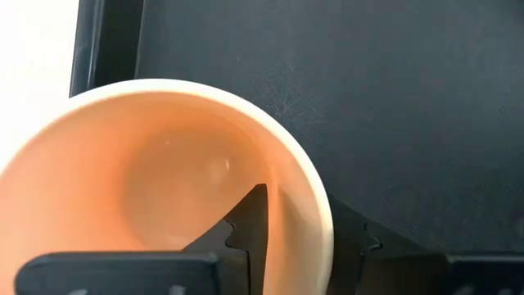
What is the remaining forward travel for the fingers to reach the peach cup located at <155, 181> (metres)? Use a full sentence. Answer: The along-axis distance from the fingertips to the peach cup located at <155, 181> works out to 0.023 m.
Measure the sideways offset of the peach cup located at <155, 181> from the jaws. (in metres) Use a full sentence. Answer: Measured sideways from the fingers, the position of the peach cup located at <155, 181> is 0.065 m to the left.
